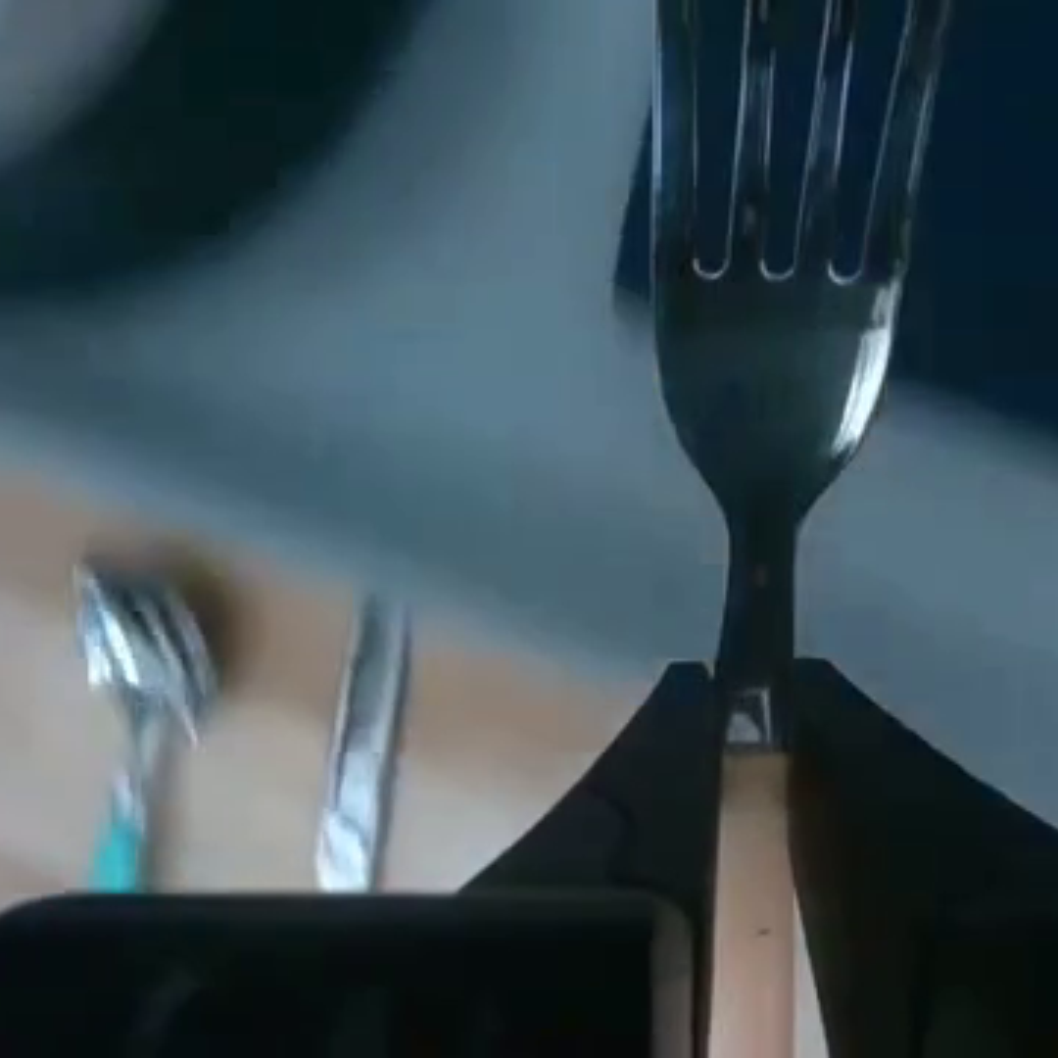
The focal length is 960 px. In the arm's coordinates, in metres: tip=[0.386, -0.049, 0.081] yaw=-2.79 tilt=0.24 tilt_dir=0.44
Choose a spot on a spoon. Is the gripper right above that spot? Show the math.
Spoon: at (139, 633)
Going straight down, the gripper lands at: (813, 467)
Offset right in the picture ≈ -0.160 m
Offset up in the picture ≈ -0.053 m
Picture right, in the arm's axes = (cos(yaw), sin(yaw)) = (cos(-2.79), sin(-2.79)) = (-0.939, -0.344)
Picture up, in the arm's axes = (-sin(yaw), cos(yaw)) = (0.344, -0.939)
Move = offset right · picture right + offset up · picture up = -0.160 · (-0.939, -0.344) + (-0.053) · (0.344, -0.939) = (0.132, 0.105) m
Target = tip + move = (0.386, -0.049) + (0.132, 0.105) = (0.518, 0.056) m
Distance to move = √(0.132² + 0.105²) = 0.169 m
Lined up (within 0.02 m)? 0.169 ≥ 0.02, so no
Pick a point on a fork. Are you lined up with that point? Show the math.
Fork: at (774, 333)
Going straight down, the gripper lands at: (813, 467)
Offset right in the picture ≈ 0.000 m
Offset up in the picture ≈ 0.040 m
Picture right, in the arm's axes = (cos(yaw), sin(yaw)) = (cos(-2.79), sin(-2.79)) = (-0.939, -0.344)
Picture up, in the arm's axes = (-sin(yaw), cos(yaw)) = (0.344, -0.939)
Move = offset right · picture right + offset up · picture up = 0.000 · (-0.939, -0.344) + 0.040 · (0.344, -0.939) = (0.014, -0.038) m
Target = tip + move = (0.386, -0.049) + (0.014, -0.038) = (0.400, -0.087) m
Distance to move = √(0.014² + (-0.038)²) = 0.040 m
Lined up (within 0.02 m)? 0.040 ≥ 0.02, so no
